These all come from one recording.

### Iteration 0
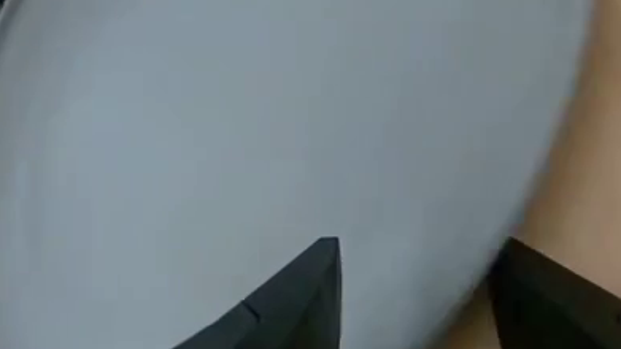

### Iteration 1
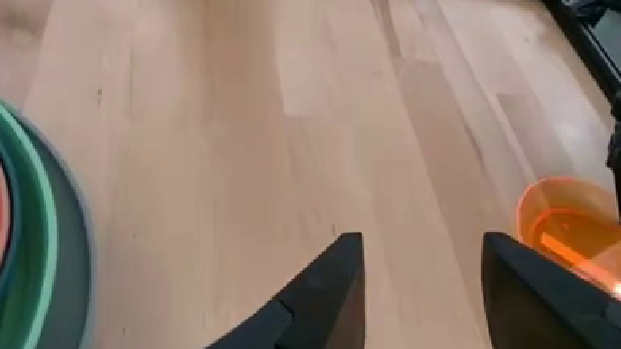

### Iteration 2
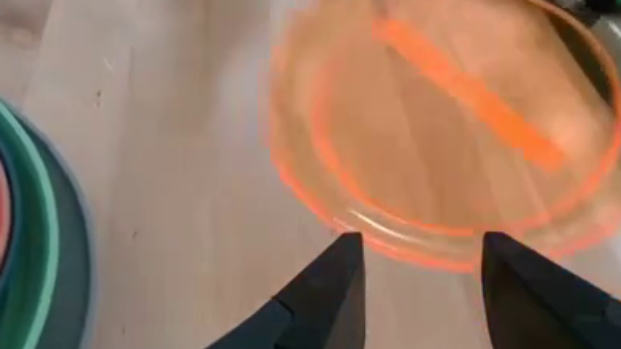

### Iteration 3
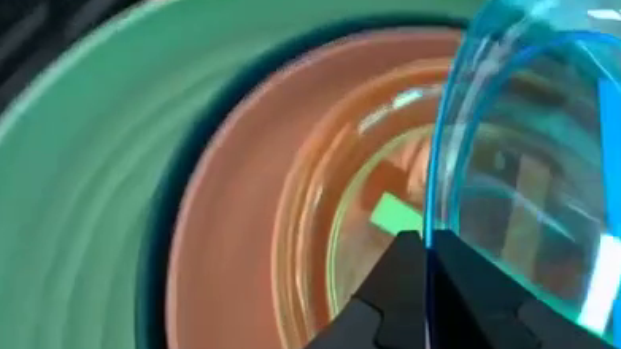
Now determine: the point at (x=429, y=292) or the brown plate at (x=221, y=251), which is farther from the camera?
the brown plate at (x=221, y=251)
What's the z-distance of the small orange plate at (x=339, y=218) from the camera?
about 14.5 cm
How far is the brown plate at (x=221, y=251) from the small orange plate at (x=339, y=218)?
about 3.4 cm
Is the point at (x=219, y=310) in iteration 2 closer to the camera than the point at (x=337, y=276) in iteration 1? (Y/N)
N
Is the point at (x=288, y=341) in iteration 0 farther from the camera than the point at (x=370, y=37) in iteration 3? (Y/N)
N
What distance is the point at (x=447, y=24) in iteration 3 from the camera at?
about 17.4 cm
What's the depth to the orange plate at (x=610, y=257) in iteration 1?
about 33.7 cm
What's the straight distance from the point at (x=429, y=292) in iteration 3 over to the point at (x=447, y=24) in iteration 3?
about 11.7 cm
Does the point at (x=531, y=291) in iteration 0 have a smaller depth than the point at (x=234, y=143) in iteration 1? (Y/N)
Y
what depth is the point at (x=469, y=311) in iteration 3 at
about 6.9 cm
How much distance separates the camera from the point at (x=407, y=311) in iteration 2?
about 26.9 cm
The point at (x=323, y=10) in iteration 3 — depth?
about 16.8 cm
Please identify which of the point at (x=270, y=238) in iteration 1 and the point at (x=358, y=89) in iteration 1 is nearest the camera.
the point at (x=270, y=238) in iteration 1
